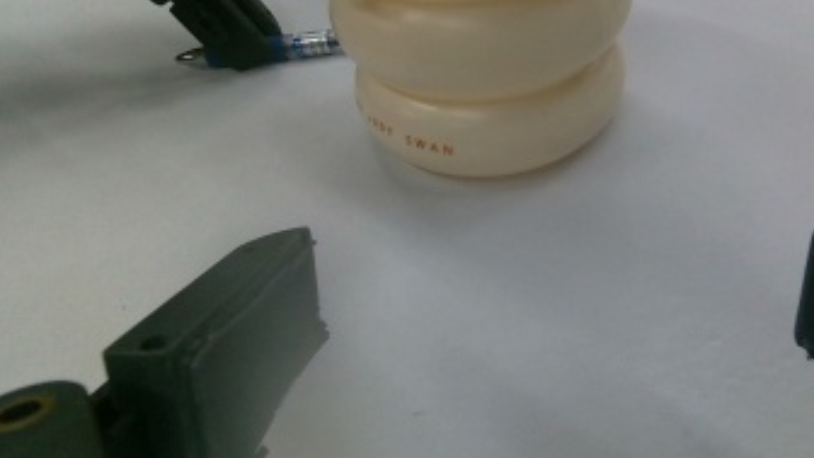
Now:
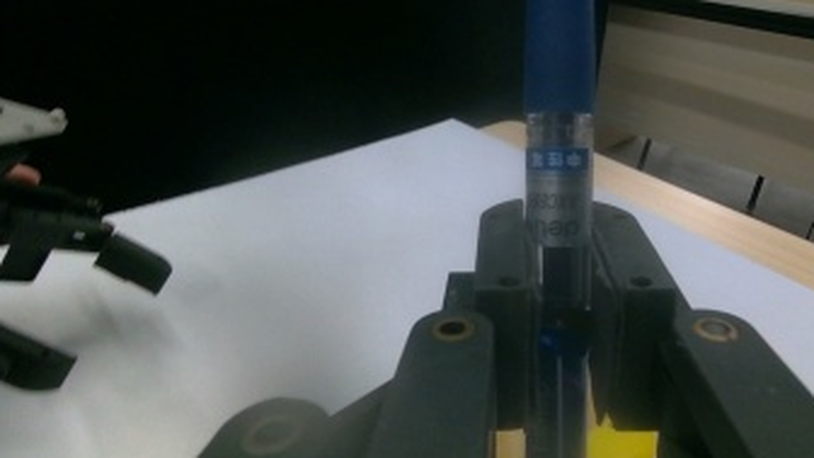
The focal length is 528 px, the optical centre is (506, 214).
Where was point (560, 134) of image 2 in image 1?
moved
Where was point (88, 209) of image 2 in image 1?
moved
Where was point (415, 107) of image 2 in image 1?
out of view
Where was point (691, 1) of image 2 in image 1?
out of view
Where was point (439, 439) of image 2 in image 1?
on the gripper
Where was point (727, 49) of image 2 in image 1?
out of view
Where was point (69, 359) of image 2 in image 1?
moved
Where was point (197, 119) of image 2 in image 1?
out of view
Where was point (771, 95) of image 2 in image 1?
out of view
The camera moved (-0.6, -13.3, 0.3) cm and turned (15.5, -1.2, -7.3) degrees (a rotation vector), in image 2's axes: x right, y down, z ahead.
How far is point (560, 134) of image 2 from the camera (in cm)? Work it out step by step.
Same point in image 1: it moved, so can't triangulate
Estimated depth ≈ 8.9 cm
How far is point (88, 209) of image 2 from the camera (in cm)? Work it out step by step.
Same point in image 1: it moved, so can't triangulate
Estimated depth ≈ 31.4 cm
